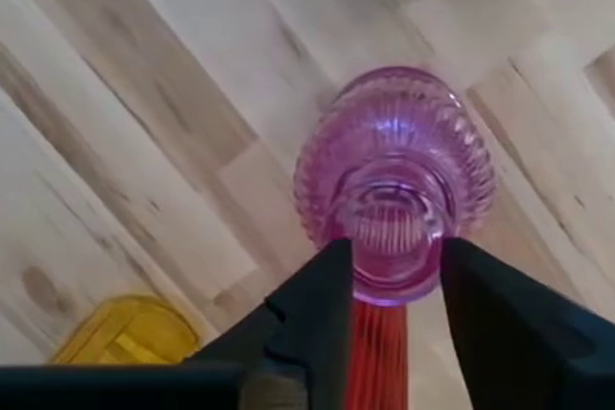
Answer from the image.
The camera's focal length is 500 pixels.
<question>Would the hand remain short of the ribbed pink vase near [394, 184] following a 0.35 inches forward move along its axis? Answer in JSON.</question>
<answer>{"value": true}</answer>
